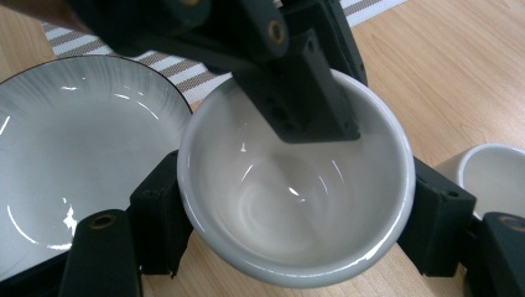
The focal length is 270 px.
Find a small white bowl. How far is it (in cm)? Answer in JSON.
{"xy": [297, 207], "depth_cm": 9.4}
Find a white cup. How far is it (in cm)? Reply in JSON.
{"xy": [485, 170], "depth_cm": 18.2}
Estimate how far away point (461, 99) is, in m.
0.26
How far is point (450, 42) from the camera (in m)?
0.28
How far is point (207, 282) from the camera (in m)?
0.19
